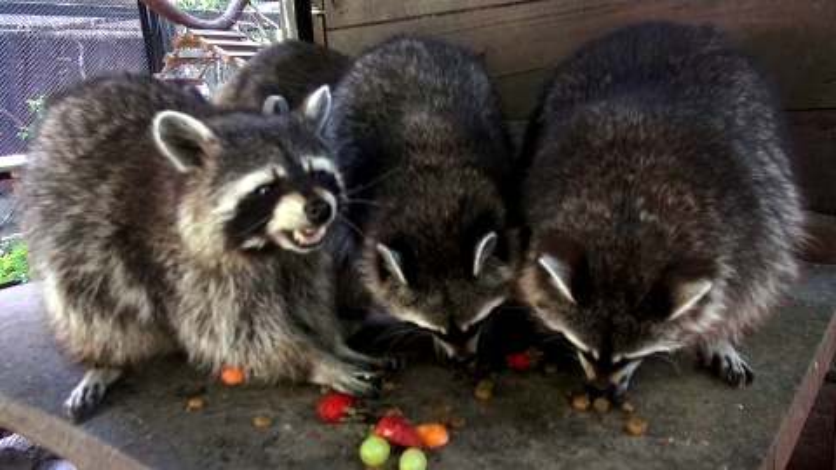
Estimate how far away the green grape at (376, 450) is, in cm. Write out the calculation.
Edge pixels: (374, 434), (374, 467)
Actual size ≈ 2.6 cm
Size in the image = 467 − 434 = 33 px
Focal length ≈ 580 px
Distance = focal length × actual size / size in the image = 580 × 2.6 / 33 = 45.7 cm
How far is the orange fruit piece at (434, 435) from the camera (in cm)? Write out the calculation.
Edge pixels: (416, 434), (449, 434)
Actual size ≈ 2.7 cm
Size in the image = 449 − 416 = 33 px
Distance = focal length × actual size / size in the image = 580 × 2.7 / 33 = 47.5 cm
